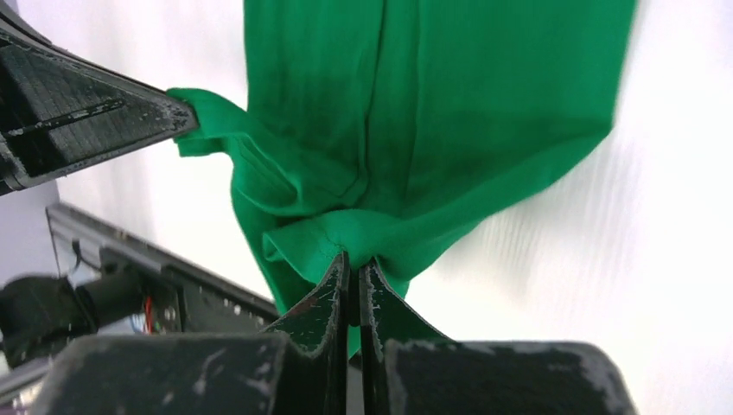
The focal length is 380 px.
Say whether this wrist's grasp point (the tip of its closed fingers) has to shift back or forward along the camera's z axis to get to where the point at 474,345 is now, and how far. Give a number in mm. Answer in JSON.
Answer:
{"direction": "back", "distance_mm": 115}

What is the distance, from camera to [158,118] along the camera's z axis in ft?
0.640

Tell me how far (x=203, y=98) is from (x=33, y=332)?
347mm

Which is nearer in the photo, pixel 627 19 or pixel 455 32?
pixel 627 19

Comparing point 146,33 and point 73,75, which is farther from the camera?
point 146,33

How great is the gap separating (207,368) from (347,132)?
230 mm

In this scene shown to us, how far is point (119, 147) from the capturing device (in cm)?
18.8

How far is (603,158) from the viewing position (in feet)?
0.592

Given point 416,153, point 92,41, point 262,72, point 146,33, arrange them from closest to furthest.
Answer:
point 416,153, point 262,72, point 146,33, point 92,41

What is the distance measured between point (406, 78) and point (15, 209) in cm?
72.5

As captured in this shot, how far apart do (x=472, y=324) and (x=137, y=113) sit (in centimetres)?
22.9

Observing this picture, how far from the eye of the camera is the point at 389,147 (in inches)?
9.48

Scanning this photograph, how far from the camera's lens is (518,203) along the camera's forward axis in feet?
0.682

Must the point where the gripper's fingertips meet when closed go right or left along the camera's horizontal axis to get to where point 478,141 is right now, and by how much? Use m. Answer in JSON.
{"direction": "right", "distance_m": 0.067}

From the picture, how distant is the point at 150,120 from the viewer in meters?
0.194

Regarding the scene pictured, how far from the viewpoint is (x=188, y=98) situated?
0.203 meters

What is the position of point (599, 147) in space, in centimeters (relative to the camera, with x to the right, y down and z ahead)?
(11.3, -3.0, 18.0)

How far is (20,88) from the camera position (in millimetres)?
170

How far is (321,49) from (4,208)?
0.668 metres

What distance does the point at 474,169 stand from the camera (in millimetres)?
214

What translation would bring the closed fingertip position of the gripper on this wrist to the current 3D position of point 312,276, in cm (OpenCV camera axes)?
(-1.9, 0.8, 1.0)

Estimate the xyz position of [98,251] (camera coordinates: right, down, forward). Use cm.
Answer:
(-39.3, 6.0, 54.1)

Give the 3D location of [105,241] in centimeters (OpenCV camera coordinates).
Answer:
(-37.3, 4.5, 52.7)

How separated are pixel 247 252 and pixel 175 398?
1.123 feet

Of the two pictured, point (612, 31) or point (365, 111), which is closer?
point (612, 31)

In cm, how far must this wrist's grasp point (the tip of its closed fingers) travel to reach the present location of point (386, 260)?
1.3

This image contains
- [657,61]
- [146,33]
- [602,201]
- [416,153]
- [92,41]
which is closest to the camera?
[657,61]
